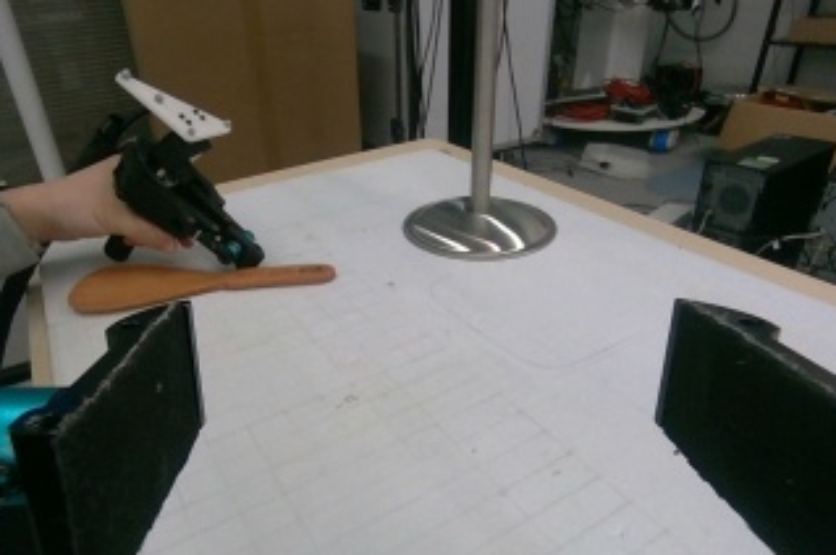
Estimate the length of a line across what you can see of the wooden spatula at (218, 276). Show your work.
Actual size ≈ 22.1 cm
Edge pixels: (71, 293), (328, 264)
Size in pixels = √((328 - 71)² + (293 - 264)²) = 259 px
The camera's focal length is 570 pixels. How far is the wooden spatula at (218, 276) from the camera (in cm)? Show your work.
Distance = focal length · actual size / size in pixels = 570 · 22.1 / 259 = 48.6 cm
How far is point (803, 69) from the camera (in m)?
2.998
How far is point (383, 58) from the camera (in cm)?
243.4
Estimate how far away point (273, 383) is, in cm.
37.1
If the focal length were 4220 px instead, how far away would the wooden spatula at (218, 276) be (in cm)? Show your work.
Distance = focal length · actual size / size in pixels = 4220 · 22.1 / 259 = 360.1 cm
